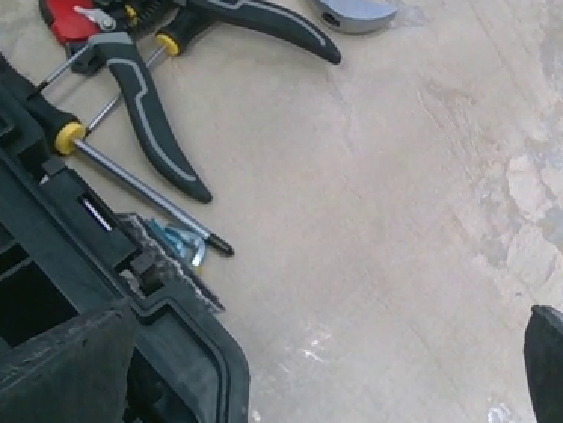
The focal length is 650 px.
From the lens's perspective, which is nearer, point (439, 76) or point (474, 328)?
point (474, 328)

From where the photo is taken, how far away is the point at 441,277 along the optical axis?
339 mm

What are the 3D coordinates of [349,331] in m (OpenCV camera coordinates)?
(0.034, 0.060, 0.321)

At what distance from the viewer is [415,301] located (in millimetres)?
331

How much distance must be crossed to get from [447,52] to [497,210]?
0.375 feet

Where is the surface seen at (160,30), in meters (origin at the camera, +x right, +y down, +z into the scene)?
(-0.067, -0.102, 0.377)

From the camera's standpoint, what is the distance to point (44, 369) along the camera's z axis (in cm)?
11.1

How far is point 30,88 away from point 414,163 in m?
0.206

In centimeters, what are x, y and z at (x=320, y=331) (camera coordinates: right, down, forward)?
(2.0, 5.9, 32.0)

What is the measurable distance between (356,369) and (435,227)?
0.300 ft

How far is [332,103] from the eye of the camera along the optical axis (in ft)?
1.251

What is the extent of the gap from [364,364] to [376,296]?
36mm

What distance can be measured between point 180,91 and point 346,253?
0.431 feet

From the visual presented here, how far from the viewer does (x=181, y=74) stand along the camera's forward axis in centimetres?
37.9

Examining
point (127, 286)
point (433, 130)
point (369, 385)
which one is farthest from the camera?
point (433, 130)

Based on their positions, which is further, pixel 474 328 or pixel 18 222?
pixel 474 328

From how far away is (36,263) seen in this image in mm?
213

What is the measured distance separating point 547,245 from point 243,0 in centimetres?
22.1

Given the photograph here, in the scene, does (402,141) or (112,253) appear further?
(402,141)

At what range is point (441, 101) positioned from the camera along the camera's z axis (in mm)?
390

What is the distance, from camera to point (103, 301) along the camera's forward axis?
209 millimetres

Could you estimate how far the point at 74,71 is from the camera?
0.371 meters

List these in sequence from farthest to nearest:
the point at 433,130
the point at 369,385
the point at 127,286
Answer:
the point at 433,130
the point at 369,385
the point at 127,286
